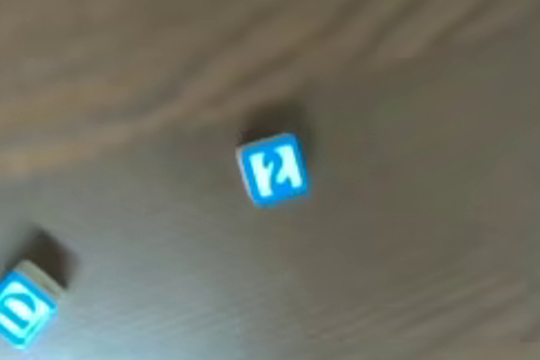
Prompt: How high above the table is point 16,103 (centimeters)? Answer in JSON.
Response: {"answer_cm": 0.0}

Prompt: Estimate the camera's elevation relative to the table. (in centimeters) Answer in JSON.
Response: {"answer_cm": 39.6}

